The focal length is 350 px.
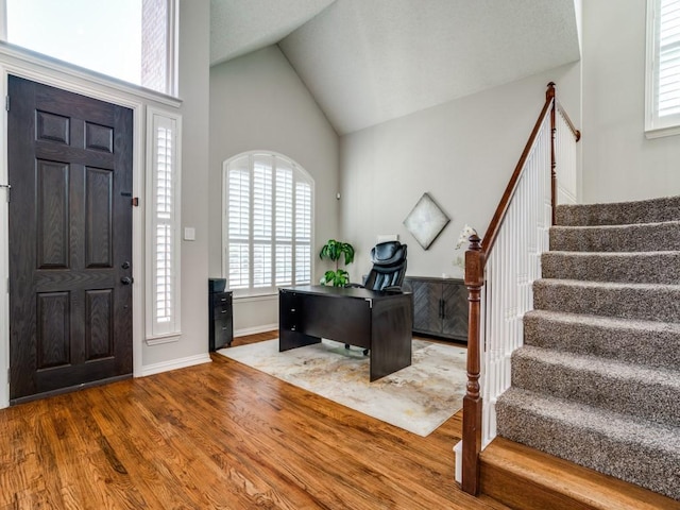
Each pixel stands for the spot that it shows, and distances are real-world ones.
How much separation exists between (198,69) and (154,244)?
188 centimetres

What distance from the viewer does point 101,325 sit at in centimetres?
306

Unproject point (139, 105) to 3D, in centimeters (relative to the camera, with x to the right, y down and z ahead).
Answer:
(-186, -139, 322)

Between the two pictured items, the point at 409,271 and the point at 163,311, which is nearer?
the point at 163,311

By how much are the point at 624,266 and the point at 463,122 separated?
3.32 metres

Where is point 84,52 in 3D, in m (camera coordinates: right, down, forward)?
(-2.35, -1.86, 3.20)

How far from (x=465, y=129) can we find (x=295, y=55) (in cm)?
300

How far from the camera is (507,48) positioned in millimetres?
4180

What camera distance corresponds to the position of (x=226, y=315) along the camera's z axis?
4340 millimetres

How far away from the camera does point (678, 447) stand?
1.35 metres

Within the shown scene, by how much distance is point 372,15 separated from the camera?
4.55 m

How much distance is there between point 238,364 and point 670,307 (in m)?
3.45

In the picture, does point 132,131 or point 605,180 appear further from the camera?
point 605,180

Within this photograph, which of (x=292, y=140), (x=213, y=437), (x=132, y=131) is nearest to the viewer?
(x=213, y=437)

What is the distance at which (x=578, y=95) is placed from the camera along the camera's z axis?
157 inches

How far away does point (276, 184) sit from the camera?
17.9ft

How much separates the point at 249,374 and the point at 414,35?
4.55 metres

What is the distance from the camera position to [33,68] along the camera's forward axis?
2689 millimetres

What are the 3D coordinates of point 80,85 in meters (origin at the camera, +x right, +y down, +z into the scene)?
(-2.18, -1.42, 2.91)

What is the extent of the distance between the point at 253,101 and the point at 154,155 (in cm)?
241

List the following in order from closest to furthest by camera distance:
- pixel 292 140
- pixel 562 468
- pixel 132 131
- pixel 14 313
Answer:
pixel 562 468 → pixel 14 313 → pixel 132 131 → pixel 292 140

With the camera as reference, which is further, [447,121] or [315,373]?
[447,121]

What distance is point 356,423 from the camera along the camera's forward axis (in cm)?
236
